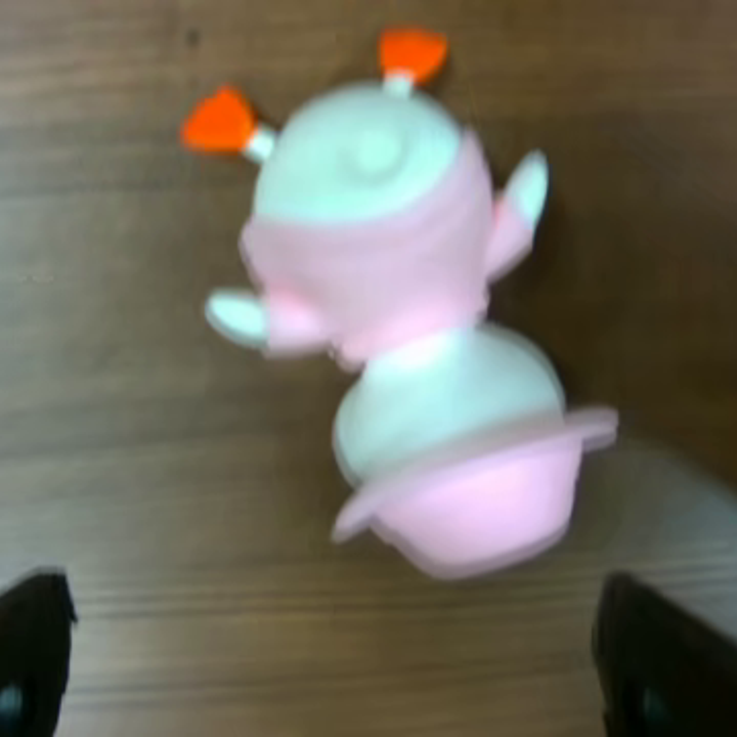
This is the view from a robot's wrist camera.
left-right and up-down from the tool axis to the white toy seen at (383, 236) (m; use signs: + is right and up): (0.009, 0.040)
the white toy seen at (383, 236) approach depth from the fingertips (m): 0.052
